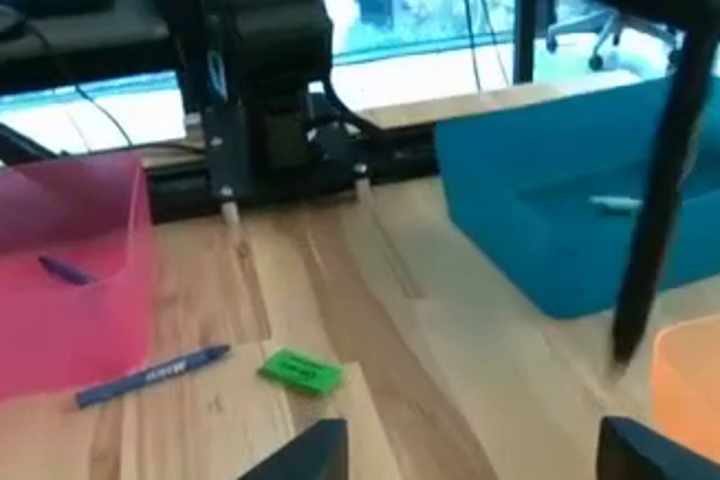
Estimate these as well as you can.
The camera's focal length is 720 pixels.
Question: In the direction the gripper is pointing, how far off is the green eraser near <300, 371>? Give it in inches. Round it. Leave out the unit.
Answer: 11

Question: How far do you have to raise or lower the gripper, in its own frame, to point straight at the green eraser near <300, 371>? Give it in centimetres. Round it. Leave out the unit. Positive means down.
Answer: 11

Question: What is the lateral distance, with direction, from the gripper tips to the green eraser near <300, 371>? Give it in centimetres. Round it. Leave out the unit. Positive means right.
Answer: -8

